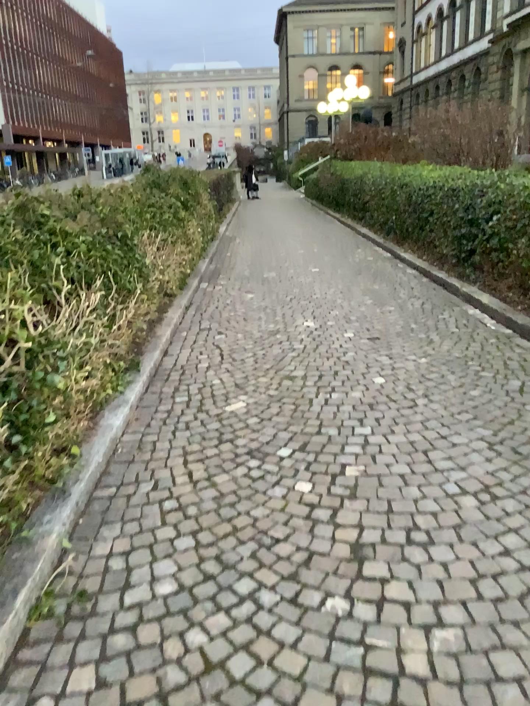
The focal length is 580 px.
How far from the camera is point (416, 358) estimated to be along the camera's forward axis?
4.34 metres

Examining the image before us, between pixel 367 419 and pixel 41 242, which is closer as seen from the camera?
pixel 41 242

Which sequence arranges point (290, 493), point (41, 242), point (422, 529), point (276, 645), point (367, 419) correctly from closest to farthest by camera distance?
point (276, 645)
point (422, 529)
point (290, 493)
point (41, 242)
point (367, 419)

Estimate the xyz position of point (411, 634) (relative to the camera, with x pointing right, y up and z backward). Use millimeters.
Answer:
(466, -914, -1843)

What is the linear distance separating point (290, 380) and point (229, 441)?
0.94m

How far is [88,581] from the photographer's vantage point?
2.17 meters

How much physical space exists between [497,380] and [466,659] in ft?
8.03

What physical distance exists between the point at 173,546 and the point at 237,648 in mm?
610

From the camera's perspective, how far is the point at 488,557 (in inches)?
85.8

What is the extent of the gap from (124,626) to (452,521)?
1.34m

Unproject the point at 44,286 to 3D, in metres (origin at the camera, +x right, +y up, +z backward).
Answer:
(-1.13, 0.30, -3.00)

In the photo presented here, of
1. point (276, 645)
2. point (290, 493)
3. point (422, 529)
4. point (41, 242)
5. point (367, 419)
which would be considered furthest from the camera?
point (367, 419)

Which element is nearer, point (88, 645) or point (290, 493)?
point (88, 645)

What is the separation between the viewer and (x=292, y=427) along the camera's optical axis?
336cm

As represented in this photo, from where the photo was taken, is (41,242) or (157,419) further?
(157,419)

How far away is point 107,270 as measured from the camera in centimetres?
412

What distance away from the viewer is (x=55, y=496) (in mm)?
2627

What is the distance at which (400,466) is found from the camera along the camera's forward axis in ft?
9.38

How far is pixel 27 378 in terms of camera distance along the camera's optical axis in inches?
105

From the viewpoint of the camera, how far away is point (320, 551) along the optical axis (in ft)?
7.41

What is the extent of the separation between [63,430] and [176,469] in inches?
23.3

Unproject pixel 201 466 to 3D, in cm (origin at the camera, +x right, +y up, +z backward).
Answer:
(-32, -62, -298)

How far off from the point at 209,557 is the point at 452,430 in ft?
5.26
